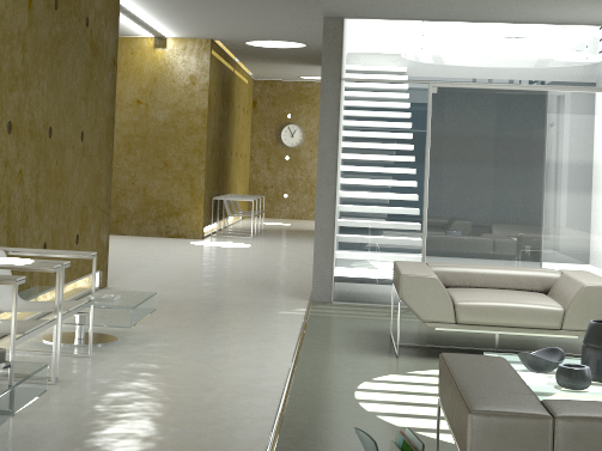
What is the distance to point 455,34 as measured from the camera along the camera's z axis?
32.6 feet

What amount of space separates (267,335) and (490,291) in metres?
1.66

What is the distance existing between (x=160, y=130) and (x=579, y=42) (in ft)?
29.0

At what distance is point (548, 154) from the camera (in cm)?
993

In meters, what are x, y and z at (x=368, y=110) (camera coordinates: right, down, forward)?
(0.63, -1.09, 10.02)

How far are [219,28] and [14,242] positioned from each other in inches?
353

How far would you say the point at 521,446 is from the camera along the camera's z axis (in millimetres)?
3228

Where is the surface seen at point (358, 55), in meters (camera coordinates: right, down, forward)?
(0.54, -1.61, 10.00)

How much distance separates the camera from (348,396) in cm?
605

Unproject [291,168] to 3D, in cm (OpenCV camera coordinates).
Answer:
(-23, -137, 2518)

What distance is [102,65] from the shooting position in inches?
382

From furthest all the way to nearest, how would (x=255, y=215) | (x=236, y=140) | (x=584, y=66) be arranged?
(x=236, y=140) > (x=255, y=215) > (x=584, y=66)

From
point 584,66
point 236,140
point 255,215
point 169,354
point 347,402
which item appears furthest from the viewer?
point 236,140

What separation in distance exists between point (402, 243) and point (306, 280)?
6.98ft

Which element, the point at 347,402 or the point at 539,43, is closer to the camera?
the point at 347,402

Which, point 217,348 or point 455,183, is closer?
point 217,348

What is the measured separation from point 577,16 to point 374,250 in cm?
280

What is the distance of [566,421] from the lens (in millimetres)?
3219

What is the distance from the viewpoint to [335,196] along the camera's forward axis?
33.1 feet

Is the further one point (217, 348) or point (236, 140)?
point (236, 140)

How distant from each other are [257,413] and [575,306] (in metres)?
2.74

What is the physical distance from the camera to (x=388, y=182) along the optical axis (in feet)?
33.0

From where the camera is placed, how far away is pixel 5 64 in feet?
22.8
